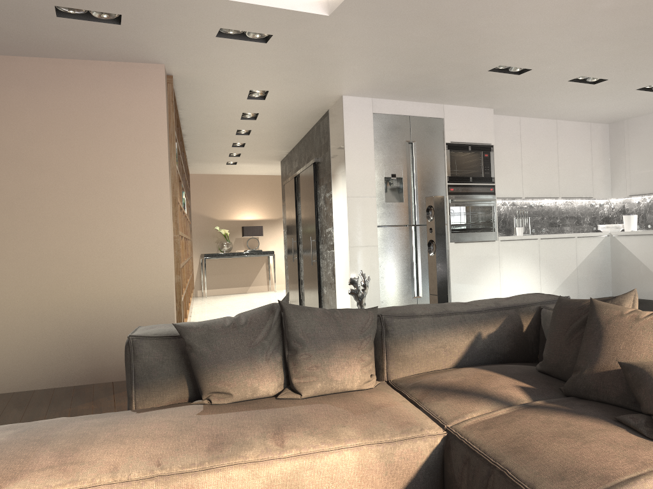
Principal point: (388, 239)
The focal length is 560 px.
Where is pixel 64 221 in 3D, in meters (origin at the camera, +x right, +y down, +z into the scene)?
(-2.46, -0.13, 4.27)

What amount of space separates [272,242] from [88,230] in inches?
307

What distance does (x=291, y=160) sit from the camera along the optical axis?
8925 millimetres

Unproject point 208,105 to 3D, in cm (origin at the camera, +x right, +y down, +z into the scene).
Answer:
(-188, -140, 588)

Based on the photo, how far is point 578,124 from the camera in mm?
7512

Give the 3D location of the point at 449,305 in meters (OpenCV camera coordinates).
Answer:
(0.31, 0.33, 2.78)

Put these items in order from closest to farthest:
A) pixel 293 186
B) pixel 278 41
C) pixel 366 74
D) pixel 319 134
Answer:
pixel 278 41 → pixel 366 74 → pixel 319 134 → pixel 293 186

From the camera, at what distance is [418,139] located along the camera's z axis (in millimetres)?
6072

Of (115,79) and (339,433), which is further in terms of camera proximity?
(115,79)

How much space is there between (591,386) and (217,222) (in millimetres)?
10567

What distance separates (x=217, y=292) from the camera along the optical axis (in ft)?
38.0

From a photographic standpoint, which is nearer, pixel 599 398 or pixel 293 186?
pixel 599 398

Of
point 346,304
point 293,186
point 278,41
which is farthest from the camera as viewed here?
point 293,186

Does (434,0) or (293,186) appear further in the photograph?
(293,186)

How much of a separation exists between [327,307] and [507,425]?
5.09 metres

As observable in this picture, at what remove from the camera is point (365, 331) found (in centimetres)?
240

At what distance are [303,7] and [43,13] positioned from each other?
1586 mm

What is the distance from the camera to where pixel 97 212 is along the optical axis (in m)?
4.34

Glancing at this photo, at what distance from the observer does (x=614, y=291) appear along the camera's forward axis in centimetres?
736

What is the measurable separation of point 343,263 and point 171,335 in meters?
3.61

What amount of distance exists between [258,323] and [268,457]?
67 cm

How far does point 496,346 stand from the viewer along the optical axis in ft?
8.77

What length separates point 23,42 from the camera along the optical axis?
393 cm
